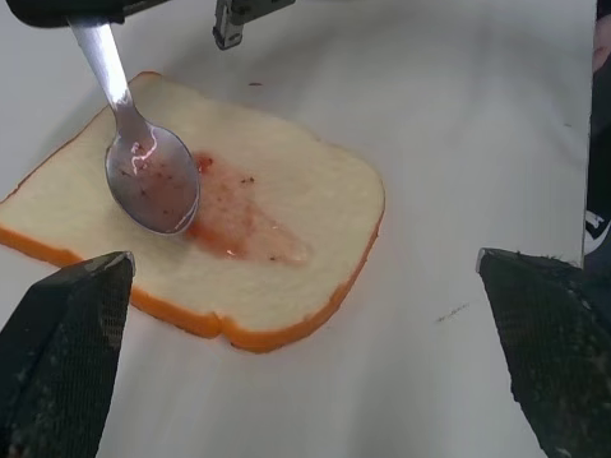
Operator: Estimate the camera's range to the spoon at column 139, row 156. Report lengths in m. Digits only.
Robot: 0.180
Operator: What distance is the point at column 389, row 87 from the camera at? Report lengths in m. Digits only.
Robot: 0.281
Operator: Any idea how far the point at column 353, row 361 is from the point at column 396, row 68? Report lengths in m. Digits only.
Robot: 0.181
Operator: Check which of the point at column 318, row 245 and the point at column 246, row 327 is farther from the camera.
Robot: point at column 318, row 245
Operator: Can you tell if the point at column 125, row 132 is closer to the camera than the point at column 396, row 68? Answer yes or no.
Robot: Yes
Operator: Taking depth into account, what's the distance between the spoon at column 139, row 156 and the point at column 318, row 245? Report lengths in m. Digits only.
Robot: 0.078
